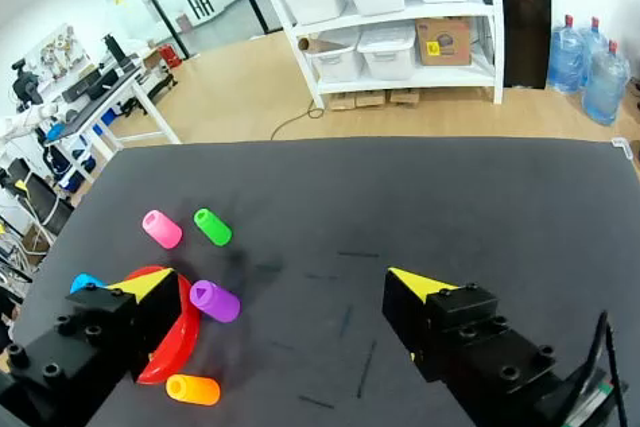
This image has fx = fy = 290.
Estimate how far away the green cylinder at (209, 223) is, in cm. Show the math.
Real size ≈ 5.7 cm
Opposite edges: (197, 211), (228, 242)
Size in pixels = √((228 - 197)² + (242 - 211)²) = 44 px
Depth = focal length · real size / size in pixels = 290 · 5.7 / 44 = 37.6 cm
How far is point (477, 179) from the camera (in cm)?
28.7
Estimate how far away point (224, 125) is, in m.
2.117
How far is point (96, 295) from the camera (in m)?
0.064
